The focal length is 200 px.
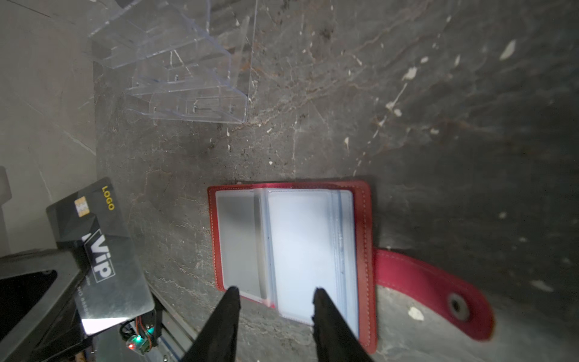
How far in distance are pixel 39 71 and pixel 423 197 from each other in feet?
2.391

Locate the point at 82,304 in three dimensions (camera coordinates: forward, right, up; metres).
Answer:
(0.135, -0.129, -0.077)

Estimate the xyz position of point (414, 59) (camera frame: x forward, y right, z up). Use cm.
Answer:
(11.3, 7.7, 6.3)

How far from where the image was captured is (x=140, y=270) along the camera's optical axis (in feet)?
0.430

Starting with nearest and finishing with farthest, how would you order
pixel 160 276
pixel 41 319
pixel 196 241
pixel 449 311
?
pixel 449 311
pixel 41 319
pixel 196 241
pixel 160 276

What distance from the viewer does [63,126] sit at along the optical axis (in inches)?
19.28

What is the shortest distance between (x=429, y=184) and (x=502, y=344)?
7.9 centimetres

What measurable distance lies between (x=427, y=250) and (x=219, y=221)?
0.170 meters

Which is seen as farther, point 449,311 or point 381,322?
point 381,322

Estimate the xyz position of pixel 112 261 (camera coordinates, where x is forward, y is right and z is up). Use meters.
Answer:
(0.132, -0.107, -0.049)

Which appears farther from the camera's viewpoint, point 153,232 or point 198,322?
point 153,232

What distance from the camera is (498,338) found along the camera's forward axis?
0.101 metres

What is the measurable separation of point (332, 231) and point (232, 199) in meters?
0.097

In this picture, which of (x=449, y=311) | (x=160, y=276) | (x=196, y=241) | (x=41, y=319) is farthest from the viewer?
(x=160, y=276)

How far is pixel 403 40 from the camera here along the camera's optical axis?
0.115 meters

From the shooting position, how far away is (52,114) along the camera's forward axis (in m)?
0.471

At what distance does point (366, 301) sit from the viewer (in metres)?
0.130

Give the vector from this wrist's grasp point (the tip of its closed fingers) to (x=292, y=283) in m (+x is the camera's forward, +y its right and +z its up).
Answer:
(0.065, 0.013, -0.025)

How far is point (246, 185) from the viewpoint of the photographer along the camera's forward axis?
0.189 metres

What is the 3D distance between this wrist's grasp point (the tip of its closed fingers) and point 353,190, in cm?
7.6

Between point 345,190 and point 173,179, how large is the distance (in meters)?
0.233

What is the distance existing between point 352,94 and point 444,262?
0.351 feet

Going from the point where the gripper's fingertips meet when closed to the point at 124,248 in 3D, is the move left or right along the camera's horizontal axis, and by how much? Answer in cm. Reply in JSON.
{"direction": "left", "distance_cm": 9.8}

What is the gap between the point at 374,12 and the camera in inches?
4.82

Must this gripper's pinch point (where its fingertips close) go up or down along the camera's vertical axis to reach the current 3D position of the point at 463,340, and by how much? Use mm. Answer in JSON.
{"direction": "down", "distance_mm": 29}

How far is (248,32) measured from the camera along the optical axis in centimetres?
18.1

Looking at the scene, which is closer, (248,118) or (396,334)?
(396,334)
